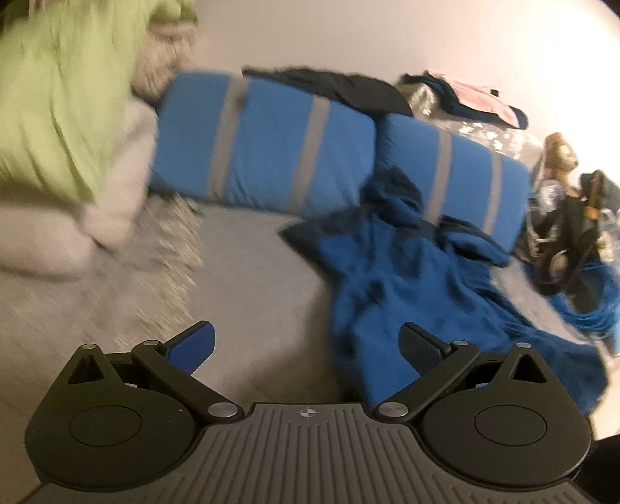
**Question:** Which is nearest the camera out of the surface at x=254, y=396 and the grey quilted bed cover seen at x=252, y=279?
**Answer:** I'd say the surface at x=254, y=396.

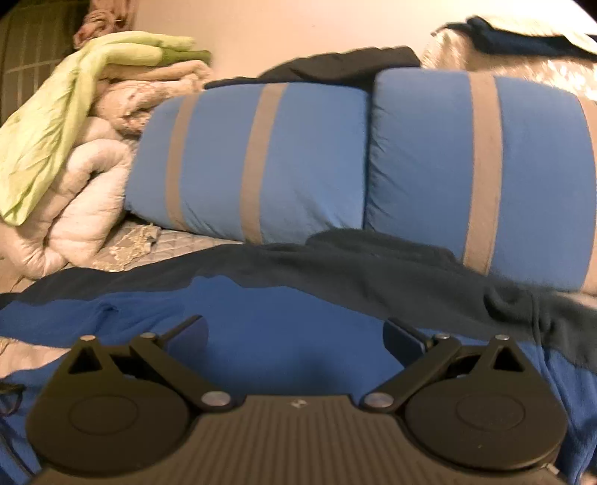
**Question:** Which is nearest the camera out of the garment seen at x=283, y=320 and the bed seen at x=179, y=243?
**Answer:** I'd say the garment.

